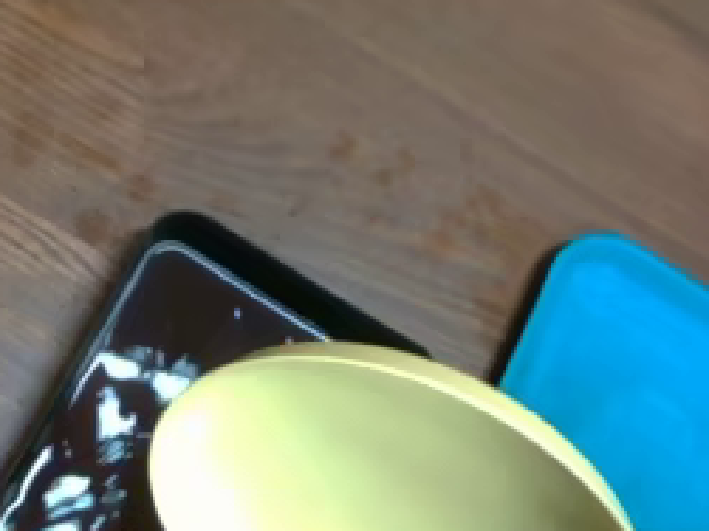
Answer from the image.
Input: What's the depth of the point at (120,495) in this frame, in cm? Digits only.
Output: 47.1
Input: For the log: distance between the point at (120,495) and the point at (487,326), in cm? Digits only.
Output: 25.3
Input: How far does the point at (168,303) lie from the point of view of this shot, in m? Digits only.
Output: 0.509
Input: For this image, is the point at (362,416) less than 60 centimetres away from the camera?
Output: Yes
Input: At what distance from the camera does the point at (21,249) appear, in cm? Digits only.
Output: 48.6
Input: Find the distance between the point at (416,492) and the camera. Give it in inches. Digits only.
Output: 13.2
